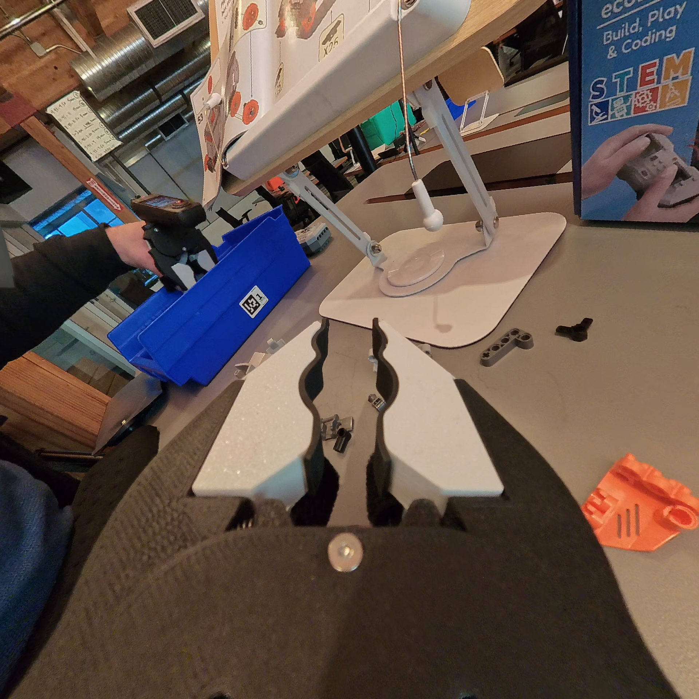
how far away is the orange panel at 643,510 from the camera in this shot
About 112 mm from the camera.
Depth estimate for the grey table at 605,378, please.
Close to 151 mm.
Which one is farther, camera-wise: the grey beam at 506,346 or the bin at 212,325?
The bin.
What's farther from the viewpoint: the point at 15,343 or the blue box at 635,113?
The point at 15,343.
distance from camera to the point at 245,73?
Depth: 222 mm.
Which is farther from the spot the photo was taken from, the point at 252,310 or the point at 514,259?
The point at 252,310.
